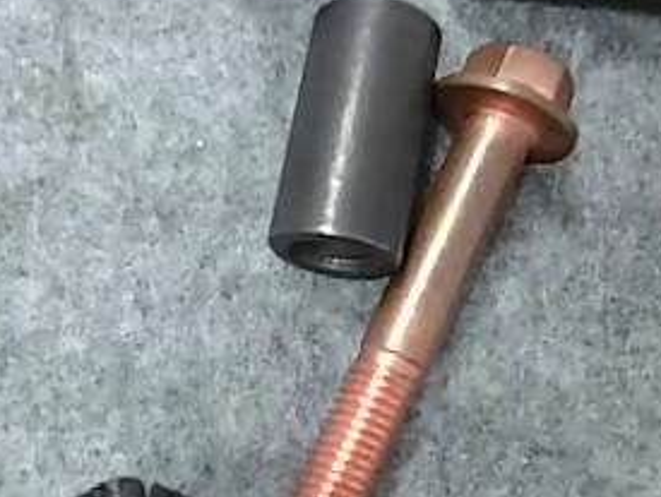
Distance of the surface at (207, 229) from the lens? 154 millimetres.
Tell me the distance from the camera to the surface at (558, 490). 153 millimetres.
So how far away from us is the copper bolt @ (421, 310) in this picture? 143 millimetres.
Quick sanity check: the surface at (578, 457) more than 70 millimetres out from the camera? Yes.
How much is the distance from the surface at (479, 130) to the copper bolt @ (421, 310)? 25 millimetres.
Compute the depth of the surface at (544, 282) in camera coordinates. 161 millimetres.
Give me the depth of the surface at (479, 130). 147 millimetres.
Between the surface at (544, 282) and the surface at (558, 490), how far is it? 29 millimetres.
